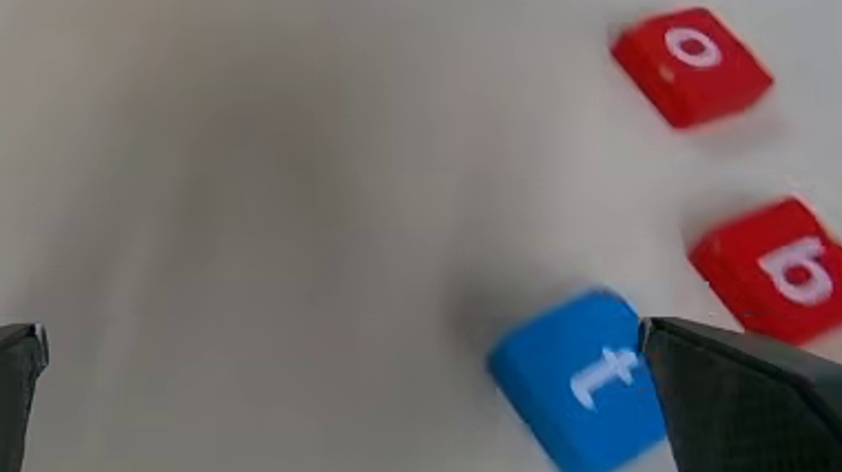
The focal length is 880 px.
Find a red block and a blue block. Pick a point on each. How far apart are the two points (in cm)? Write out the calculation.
Red block: pixel (789, 282), depth ≈ 20.0 cm
Blue block: pixel (572, 375), depth ≈ 18.1 cm
Offset across the image ≈ 5.9 cm
Depth offset = 20.0 − 18.1 = 1.9 cm
Distance = √(offset across the image² + depth offset²) = √(5.9² + 1.9²) = 6.2 cm
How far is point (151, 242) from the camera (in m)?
0.19
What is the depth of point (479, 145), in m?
0.21
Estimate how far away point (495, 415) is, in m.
0.18
